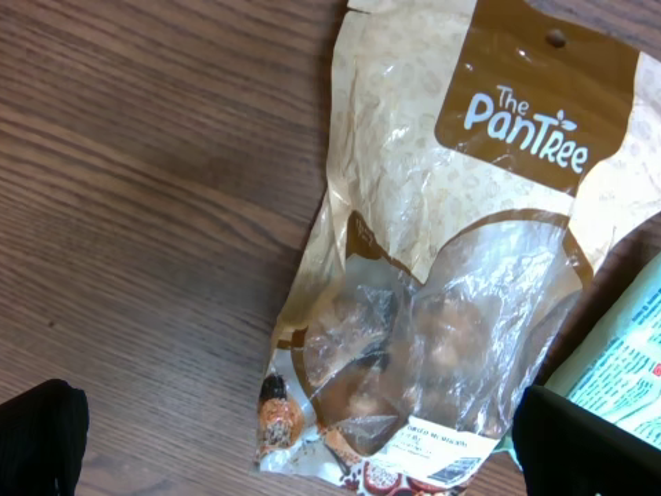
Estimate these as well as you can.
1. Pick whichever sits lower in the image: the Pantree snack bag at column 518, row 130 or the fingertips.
The fingertips are lower in the image.
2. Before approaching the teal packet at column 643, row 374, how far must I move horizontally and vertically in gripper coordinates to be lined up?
To center the teal packet at column 643, row 374 on the tool axis, the gripper moves 14.9 cm to the right and 5.7 cm down.
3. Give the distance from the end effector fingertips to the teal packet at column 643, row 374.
It's 17.5 cm.
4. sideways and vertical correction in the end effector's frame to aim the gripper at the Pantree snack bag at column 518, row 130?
The gripper should go 8.0 cm to the right and 4.1 cm up.
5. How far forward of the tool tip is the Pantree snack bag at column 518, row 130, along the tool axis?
About 8.9 cm.
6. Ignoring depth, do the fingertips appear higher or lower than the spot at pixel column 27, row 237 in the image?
In the image, the fingertips appear lower than the spot at pixel column 27, row 237.
